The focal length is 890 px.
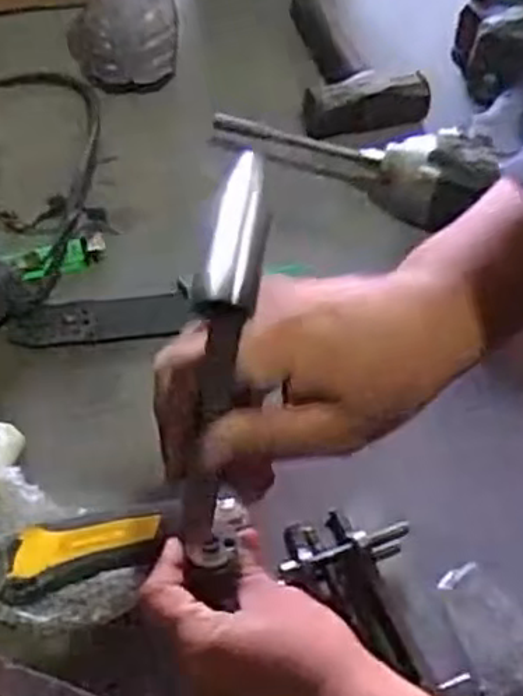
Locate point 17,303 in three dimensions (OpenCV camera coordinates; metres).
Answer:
(-0.179, -0.032, 0.635)

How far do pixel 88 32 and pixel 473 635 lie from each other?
568mm

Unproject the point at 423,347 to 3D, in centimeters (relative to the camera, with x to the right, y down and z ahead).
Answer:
(6.5, 0.0, 37.2)

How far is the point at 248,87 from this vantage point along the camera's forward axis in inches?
35.17

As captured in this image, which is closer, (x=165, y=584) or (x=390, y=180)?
(x=165, y=584)

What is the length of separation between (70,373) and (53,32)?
0.441 metres

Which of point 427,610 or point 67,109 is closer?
point 427,610

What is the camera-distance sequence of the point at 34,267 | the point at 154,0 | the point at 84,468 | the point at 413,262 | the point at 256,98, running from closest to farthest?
the point at 413,262 → the point at 84,468 → the point at 34,267 → the point at 154,0 → the point at 256,98

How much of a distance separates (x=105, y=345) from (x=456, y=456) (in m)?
0.249

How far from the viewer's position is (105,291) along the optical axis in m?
0.664

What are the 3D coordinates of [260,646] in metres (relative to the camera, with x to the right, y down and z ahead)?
(-0.001, 0.144, 0.425)

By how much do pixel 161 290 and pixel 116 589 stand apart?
247mm

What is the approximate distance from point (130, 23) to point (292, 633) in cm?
53.8

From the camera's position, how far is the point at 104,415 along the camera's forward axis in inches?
23.55

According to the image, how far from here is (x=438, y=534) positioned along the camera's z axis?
56.5 centimetres

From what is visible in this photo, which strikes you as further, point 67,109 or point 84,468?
point 67,109

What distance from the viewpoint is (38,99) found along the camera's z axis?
2.620 ft

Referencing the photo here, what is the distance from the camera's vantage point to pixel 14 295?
633mm

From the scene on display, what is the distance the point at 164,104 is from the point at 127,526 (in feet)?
1.591

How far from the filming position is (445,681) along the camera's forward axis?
19.09 inches

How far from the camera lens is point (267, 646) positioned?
1.395 feet

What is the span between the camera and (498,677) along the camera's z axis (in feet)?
1.623

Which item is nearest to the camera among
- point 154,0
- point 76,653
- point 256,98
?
point 76,653
